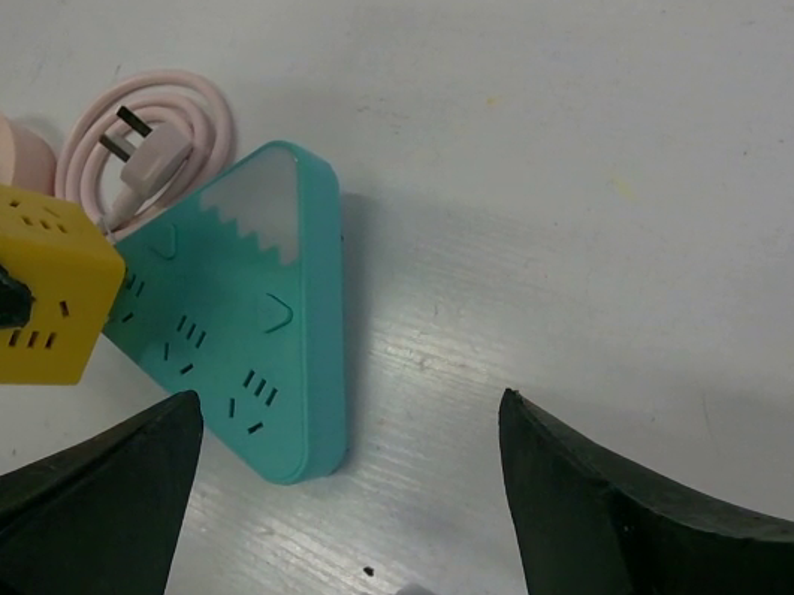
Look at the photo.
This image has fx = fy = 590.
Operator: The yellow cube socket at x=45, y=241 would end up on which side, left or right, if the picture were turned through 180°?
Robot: right
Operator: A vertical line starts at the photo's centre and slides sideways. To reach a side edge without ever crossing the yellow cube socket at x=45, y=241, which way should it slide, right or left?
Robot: right
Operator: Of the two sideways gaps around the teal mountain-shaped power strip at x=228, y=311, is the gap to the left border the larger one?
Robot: no
